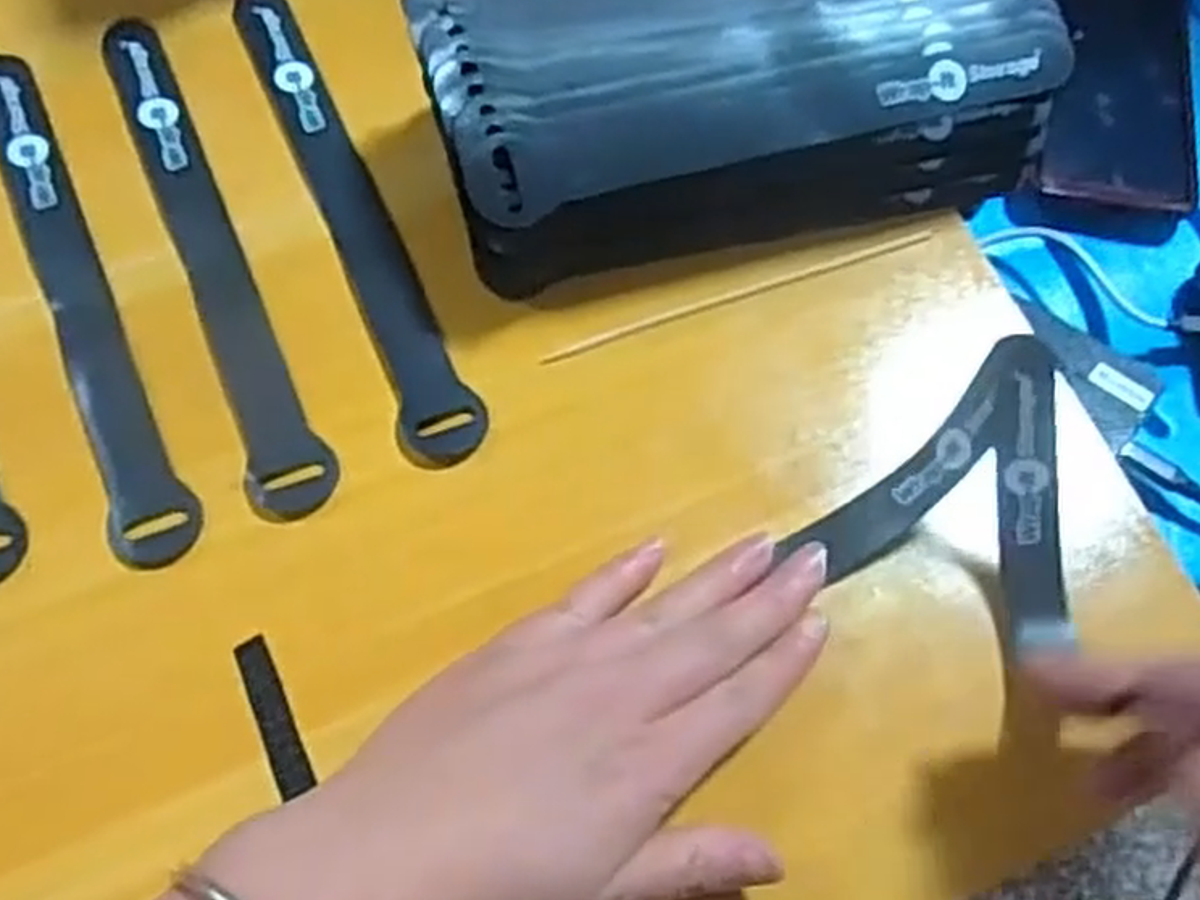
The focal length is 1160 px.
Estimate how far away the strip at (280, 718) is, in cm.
34.3
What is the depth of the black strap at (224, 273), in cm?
38.7
